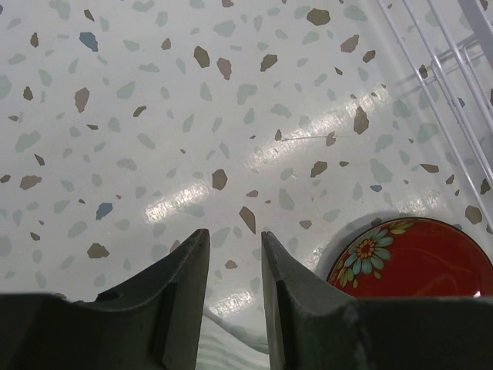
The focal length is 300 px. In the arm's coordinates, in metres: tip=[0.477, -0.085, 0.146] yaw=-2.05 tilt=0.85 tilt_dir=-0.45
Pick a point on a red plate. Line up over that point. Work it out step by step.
Red plate: pixel (406, 257)
Spot straight below the gripper: (243, 215)
Gap right in the image ≈ 0.148 m
Gap up in the image ≈ -0.038 m
Image right, in the arm's axes = (cos(yaw), sin(yaw)) = (cos(-2.05), sin(-2.05)) = (-0.461, -0.887)
Image up, in the arm's axes = (-sin(yaw), cos(yaw)) = (0.887, -0.461)
Move = gap right · image right + gap up · image up = 0.148 · (-0.461, -0.887) + (-0.038) · (0.887, -0.461) = (-0.102, -0.114) m
Goal = tip + move = (0.477, -0.085) + (-0.102, -0.114) = (0.375, -0.199) m
Distance to move = √((-0.102)² + (-0.114)²) = 0.153 m
Lined up already (within 0.02 m)? 0.153 ≥ 0.02, so no
